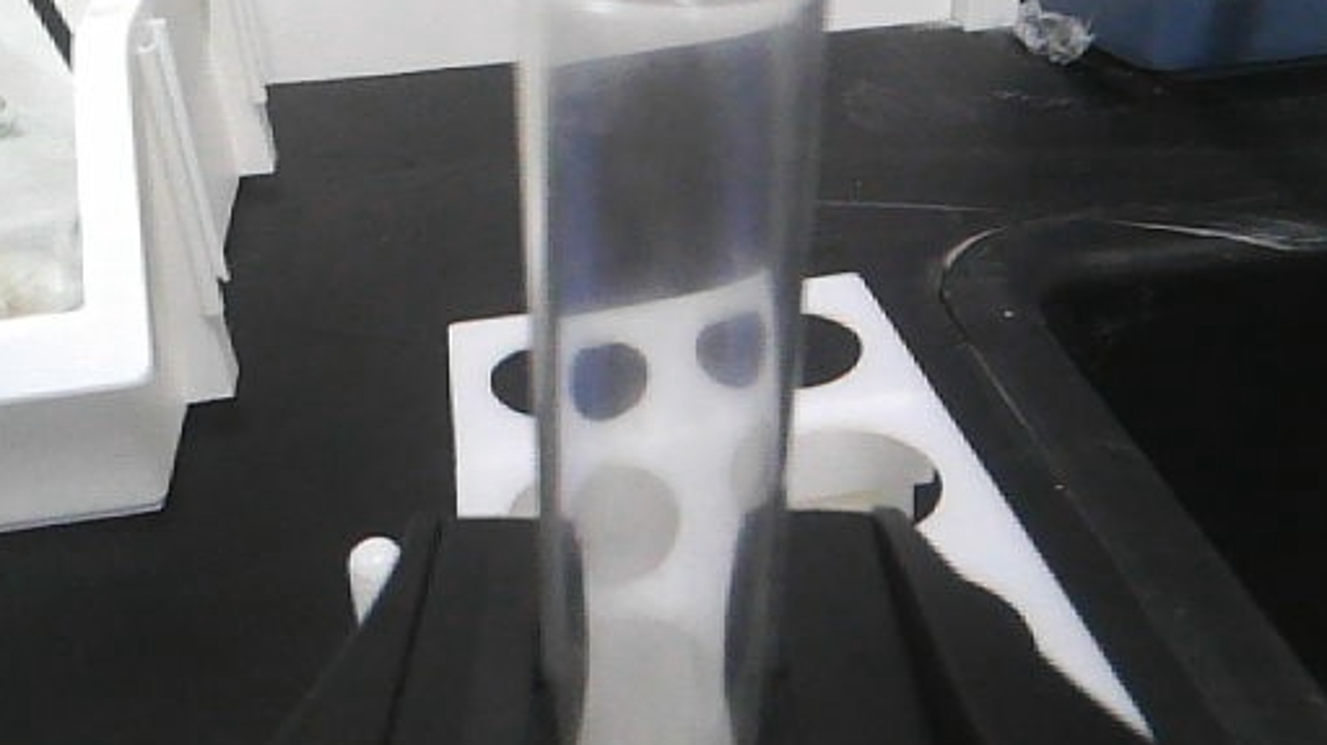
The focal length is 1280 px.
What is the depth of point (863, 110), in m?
0.501
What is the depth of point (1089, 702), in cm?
8.0
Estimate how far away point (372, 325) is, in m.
0.382
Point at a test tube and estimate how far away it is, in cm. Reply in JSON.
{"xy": [668, 81], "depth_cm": 8.1}
